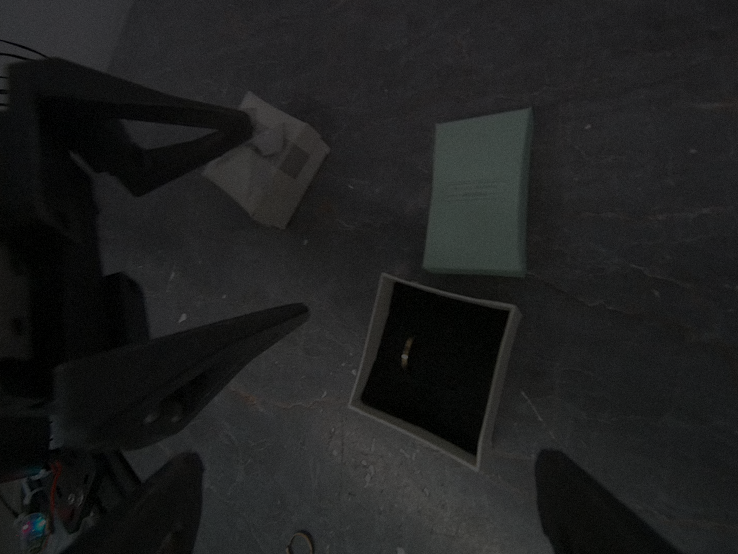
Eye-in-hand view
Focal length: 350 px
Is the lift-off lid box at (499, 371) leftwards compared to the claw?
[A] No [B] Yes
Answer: [A] No
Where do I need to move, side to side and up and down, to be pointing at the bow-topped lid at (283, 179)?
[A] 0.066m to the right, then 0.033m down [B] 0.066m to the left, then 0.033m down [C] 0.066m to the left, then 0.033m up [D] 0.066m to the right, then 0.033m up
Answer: [C] 0.066m to the left, then 0.033m up
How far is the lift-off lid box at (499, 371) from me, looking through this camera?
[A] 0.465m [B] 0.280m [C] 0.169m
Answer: [C] 0.169m
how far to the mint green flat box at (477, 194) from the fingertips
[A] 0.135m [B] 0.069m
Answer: [A] 0.135m
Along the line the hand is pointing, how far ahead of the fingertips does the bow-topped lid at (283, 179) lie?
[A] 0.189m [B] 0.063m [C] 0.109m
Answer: [A] 0.189m
